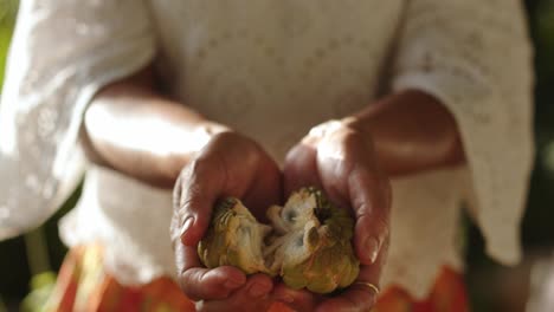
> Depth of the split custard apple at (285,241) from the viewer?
107.9 cm
